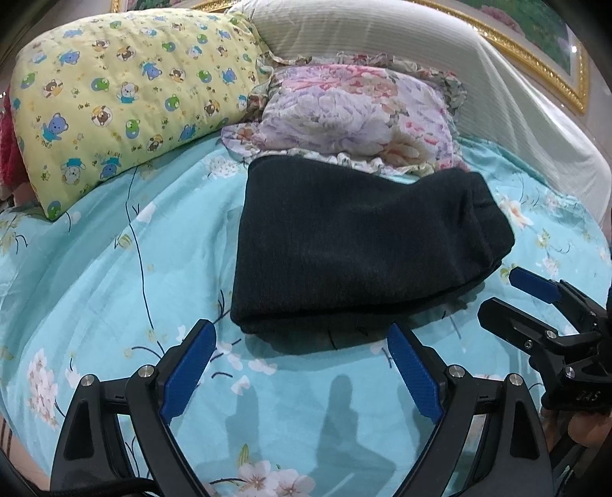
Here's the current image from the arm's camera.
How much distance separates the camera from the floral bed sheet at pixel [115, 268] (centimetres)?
17.3

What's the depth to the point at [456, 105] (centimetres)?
36.1

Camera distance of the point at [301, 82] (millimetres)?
355

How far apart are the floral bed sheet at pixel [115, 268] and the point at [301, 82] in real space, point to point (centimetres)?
42.4

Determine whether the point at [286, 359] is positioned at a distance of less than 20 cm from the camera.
Yes.

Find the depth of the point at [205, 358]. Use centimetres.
9.6

